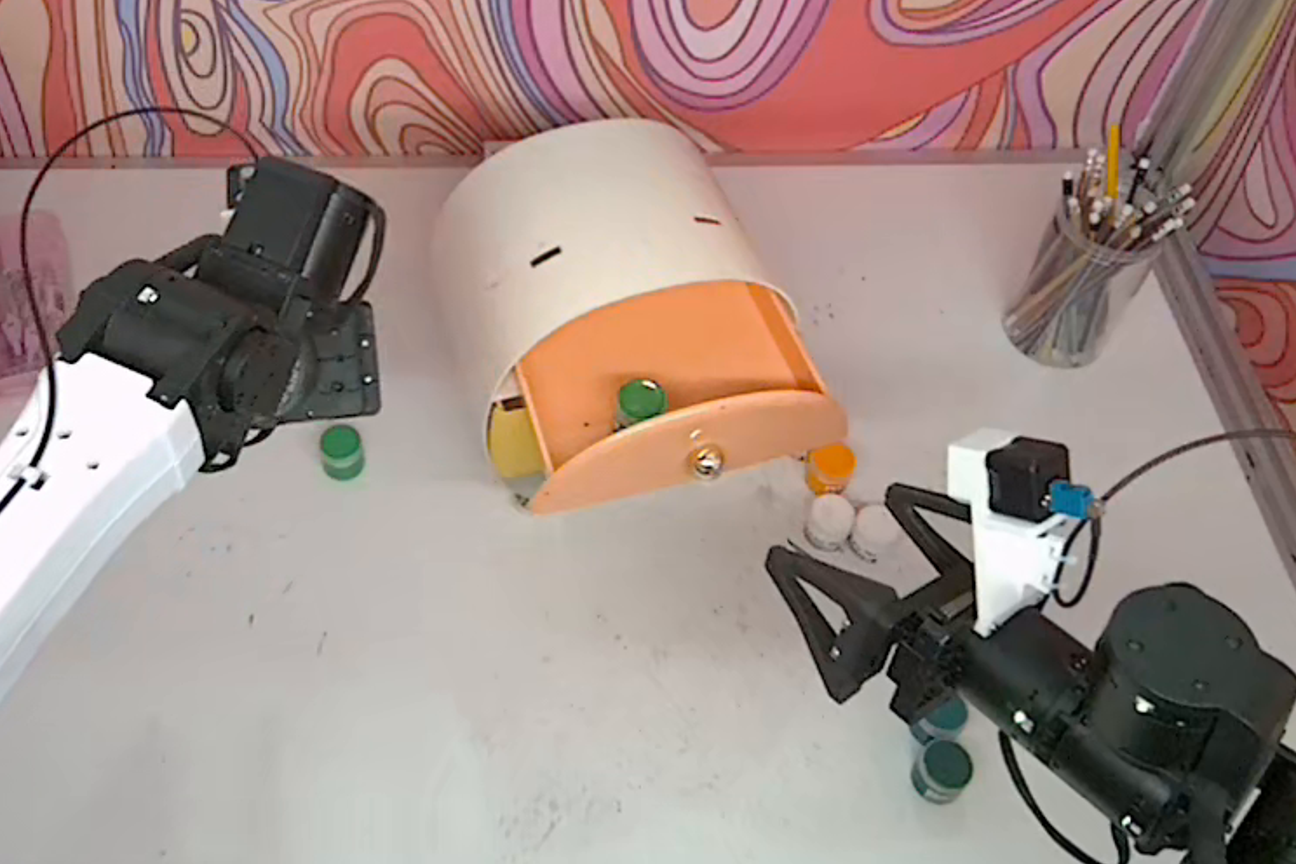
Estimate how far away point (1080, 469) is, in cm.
59.4
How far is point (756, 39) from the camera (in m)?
1.171
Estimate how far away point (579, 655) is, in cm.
91.9
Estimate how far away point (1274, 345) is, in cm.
109.9
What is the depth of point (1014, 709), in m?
0.600
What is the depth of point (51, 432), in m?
0.496
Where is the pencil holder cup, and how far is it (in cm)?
(1113, 215), 96.5 cm
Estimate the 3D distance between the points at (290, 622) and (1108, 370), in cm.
70.9
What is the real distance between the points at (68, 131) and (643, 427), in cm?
72.8
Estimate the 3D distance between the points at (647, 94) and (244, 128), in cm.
38.6
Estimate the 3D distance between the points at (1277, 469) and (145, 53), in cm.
104.5
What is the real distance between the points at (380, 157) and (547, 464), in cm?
55.2
